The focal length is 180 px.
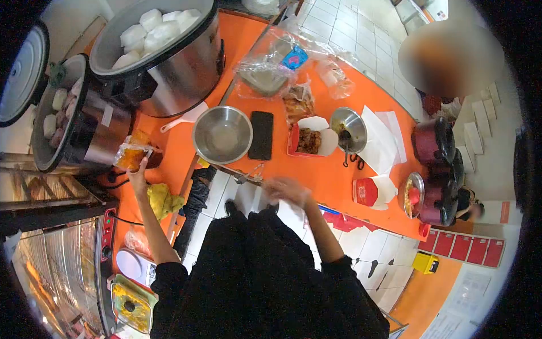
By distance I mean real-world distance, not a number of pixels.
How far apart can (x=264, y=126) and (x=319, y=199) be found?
0.32 m

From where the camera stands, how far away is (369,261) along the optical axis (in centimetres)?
157.6

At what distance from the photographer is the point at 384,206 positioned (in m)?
0.51

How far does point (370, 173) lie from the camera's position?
66.3 cm

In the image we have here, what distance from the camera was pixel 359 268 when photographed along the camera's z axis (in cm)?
155.6

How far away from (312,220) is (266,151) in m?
0.27

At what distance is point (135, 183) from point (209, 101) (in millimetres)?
368

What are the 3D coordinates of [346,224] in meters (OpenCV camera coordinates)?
(0.548, 0.391, 1.140)

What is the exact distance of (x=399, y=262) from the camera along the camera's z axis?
172.7 cm

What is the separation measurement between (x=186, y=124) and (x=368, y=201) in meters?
0.67

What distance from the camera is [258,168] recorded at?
56.2cm

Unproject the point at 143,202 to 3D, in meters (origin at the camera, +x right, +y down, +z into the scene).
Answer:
(-0.341, 0.091, 0.372)

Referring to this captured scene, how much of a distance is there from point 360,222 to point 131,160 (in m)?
1.37

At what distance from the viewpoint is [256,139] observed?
0.56m

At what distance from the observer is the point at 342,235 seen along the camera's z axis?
4.833ft

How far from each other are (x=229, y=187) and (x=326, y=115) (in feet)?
3.21

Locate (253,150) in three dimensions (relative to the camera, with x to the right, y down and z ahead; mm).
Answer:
(-57, -60, 564)

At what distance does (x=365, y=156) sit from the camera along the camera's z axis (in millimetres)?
661
